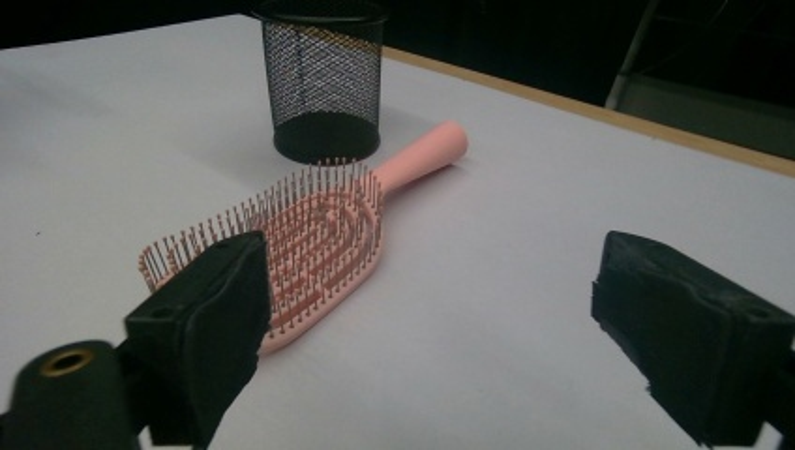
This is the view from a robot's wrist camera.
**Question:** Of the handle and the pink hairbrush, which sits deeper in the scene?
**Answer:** handle

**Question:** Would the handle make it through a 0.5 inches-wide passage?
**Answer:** no

